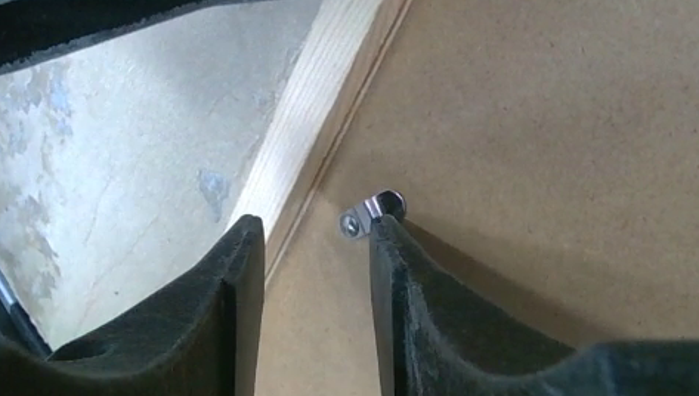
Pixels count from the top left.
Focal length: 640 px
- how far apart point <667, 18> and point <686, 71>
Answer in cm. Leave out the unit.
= 0.9
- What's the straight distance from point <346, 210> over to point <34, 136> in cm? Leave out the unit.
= 20.2
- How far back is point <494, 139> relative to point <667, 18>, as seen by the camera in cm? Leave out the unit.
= 2.6
